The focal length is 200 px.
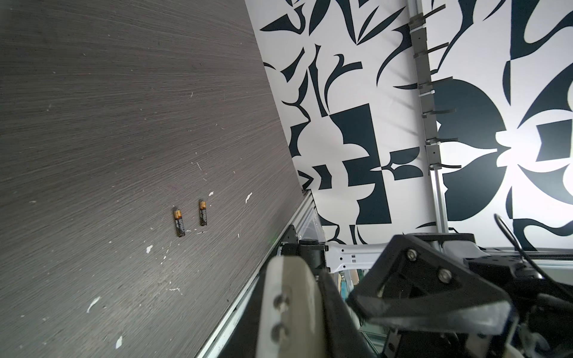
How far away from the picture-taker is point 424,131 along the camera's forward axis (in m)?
0.607

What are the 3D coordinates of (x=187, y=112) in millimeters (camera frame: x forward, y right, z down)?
(389, -207, -107)

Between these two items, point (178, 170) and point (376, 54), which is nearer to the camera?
point (178, 170)

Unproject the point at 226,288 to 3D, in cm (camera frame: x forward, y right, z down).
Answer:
(40.9, -13.8, 22.4)

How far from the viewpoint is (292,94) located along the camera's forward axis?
72.4 centimetres

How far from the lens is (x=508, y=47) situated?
485 mm

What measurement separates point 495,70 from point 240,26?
0.687 meters

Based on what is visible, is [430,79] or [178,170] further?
[430,79]

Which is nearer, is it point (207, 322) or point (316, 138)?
point (207, 322)

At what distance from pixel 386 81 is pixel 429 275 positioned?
601 mm

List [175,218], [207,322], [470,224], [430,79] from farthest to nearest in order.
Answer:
[470,224], [430,79], [207,322], [175,218]

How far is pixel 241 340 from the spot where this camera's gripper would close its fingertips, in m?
0.037

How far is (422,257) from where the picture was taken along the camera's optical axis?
0.136 meters

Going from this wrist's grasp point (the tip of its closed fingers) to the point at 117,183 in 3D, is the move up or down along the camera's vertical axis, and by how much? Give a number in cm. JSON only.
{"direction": "up", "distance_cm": 3.5}

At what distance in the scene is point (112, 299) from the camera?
256 mm

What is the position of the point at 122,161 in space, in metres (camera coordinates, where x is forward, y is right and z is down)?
(0.286, -0.245, -0.012)

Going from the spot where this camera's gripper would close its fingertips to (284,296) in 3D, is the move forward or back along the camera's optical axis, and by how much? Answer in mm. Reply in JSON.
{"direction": "back", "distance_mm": 28}

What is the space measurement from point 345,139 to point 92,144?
636mm

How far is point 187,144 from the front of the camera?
380 millimetres

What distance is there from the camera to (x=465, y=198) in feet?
2.059

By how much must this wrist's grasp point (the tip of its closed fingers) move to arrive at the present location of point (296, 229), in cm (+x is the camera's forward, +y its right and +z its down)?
(59.0, 1.0, 13.7)

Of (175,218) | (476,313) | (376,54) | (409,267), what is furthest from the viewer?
(376,54)

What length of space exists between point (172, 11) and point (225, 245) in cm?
44.8

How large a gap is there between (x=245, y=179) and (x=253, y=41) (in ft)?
1.364

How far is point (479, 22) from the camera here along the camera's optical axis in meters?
0.489

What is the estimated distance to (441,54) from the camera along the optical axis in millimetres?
535

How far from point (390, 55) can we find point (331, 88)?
185mm
